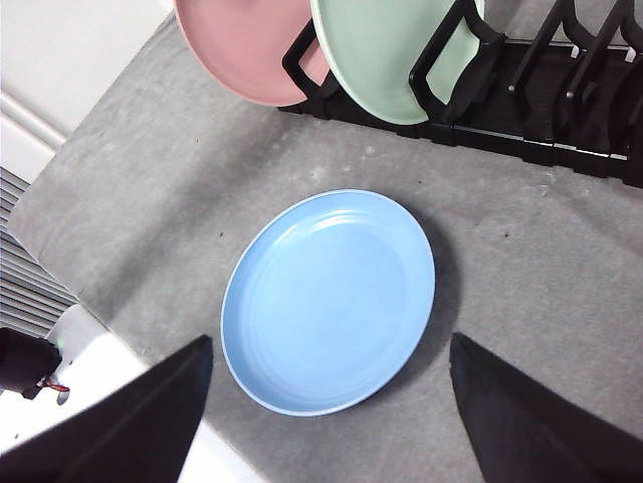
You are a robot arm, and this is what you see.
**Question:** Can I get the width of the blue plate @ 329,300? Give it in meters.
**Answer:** Approx. 0.195 m

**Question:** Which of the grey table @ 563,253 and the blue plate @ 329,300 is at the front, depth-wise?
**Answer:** The grey table

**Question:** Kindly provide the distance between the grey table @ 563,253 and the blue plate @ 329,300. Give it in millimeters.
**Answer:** Approx. 186 mm

